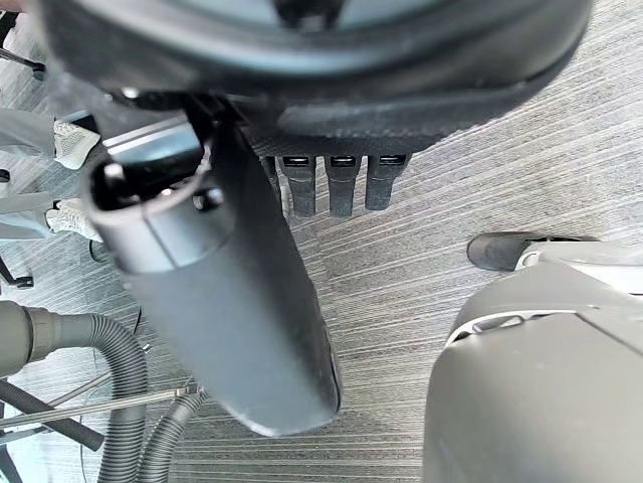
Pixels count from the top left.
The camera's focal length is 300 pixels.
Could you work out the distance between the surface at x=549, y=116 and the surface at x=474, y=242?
9.7 inches.

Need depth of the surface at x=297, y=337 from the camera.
3.2 inches.

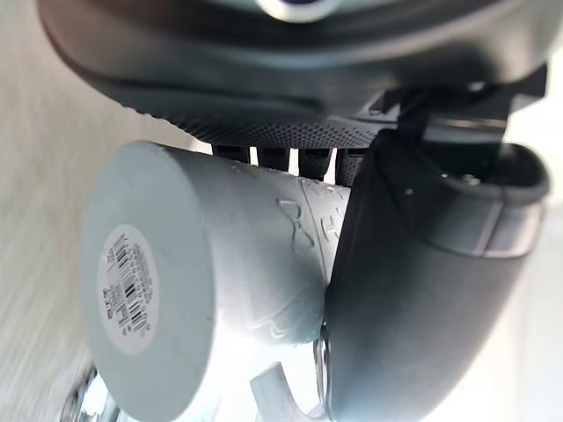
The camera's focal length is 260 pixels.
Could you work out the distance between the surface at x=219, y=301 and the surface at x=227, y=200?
1.0 inches.

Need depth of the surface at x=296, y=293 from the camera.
2.9 inches.

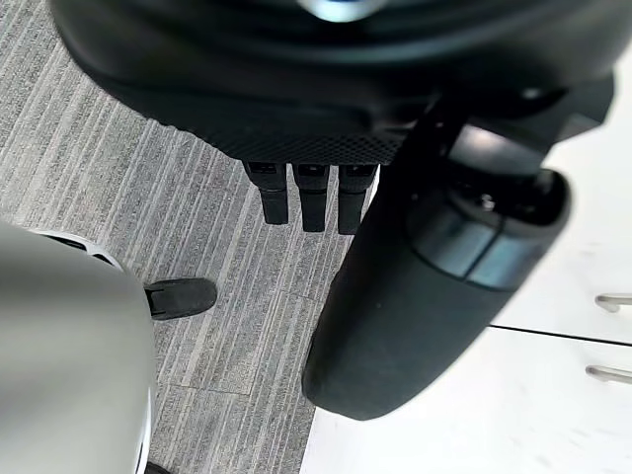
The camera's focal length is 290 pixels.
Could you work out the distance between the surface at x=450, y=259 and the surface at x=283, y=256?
23.9 inches.

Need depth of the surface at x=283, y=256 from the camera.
25.2 inches.

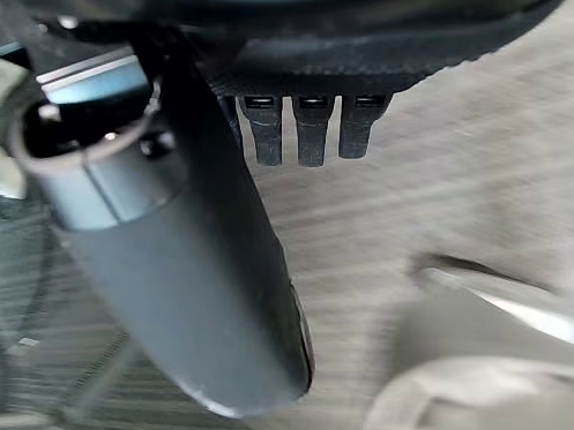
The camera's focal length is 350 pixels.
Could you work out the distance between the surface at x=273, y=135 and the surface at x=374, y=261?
19.4 inches.

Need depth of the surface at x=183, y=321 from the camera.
2.8 inches.

